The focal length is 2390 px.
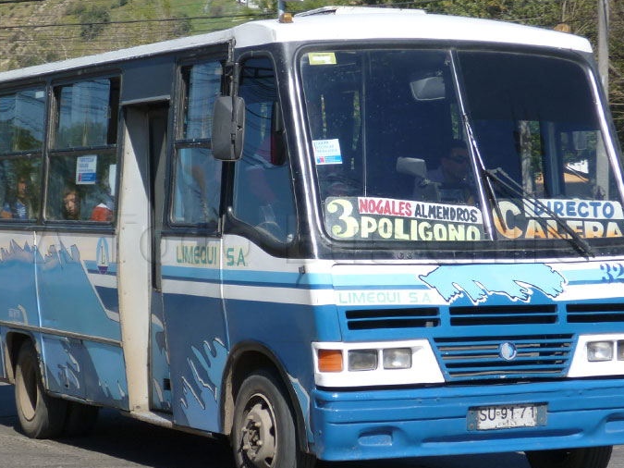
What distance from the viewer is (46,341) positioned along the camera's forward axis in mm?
18910

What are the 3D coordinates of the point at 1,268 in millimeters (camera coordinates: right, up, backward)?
(-2630, -294, -20241)

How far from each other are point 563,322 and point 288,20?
2335 mm

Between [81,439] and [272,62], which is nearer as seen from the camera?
[272,62]

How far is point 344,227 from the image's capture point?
508 inches

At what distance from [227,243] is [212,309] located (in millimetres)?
530

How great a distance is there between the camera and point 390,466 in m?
16.3

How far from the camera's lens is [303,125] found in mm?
13172

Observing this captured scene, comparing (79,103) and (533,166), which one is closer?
(533,166)

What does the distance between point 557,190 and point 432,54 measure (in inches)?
42.9

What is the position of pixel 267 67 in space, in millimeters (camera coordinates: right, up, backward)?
(-253, 952, -13637)

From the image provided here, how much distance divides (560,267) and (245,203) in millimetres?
1883

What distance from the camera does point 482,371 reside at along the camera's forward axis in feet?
42.5

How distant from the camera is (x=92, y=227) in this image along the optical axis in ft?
57.2

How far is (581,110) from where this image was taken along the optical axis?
48.0 feet

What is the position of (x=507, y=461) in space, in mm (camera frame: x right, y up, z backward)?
(1370, -1600, -16798)

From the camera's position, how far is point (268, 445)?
13420 millimetres

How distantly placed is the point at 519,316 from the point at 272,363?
1499 millimetres

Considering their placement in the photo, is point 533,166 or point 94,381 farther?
point 94,381

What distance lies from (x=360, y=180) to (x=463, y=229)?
667 mm

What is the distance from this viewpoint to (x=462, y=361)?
12.9m
